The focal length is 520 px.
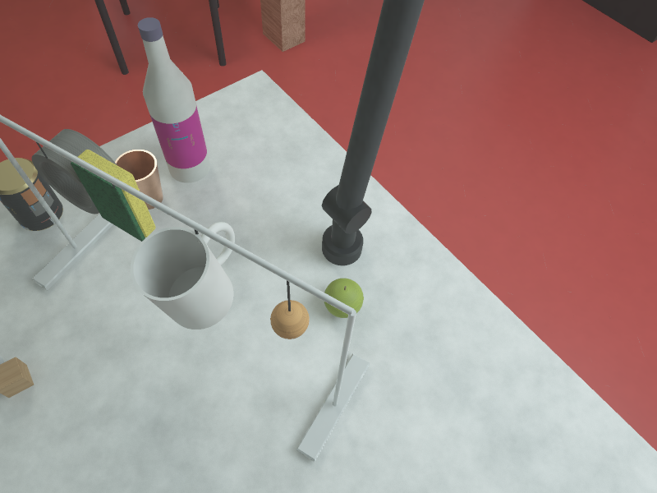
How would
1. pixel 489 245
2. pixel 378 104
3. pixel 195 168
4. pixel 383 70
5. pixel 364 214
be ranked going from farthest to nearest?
pixel 489 245 → pixel 195 168 → pixel 364 214 → pixel 378 104 → pixel 383 70

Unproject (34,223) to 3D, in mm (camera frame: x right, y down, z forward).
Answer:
(-490, -39, 859)

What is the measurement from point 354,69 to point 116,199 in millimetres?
1692

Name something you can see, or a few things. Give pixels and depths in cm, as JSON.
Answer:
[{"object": "can", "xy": [25, 198], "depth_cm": 80.9}, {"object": "cup", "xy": [141, 169], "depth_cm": 89.9}, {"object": "mug", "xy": [179, 270], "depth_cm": 61.0}, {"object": "ball", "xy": [289, 320], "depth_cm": 54.8}]

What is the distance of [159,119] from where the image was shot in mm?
817

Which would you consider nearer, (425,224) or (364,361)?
(364,361)

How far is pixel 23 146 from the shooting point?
180.9 centimetres

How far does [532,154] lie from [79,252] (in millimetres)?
1593

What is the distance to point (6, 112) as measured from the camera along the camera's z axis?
188.9cm

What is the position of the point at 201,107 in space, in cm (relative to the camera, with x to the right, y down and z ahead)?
(-25.8, -28.4, 105.2)

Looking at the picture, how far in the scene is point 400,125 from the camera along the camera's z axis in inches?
76.29

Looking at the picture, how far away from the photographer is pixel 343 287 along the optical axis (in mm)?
784

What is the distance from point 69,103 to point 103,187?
5.266 ft

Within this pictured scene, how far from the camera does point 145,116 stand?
1.909 metres

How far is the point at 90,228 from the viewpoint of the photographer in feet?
2.873

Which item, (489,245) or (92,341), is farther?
(489,245)

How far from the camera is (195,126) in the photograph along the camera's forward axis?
0.856 meters

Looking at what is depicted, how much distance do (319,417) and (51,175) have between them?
1.573ft
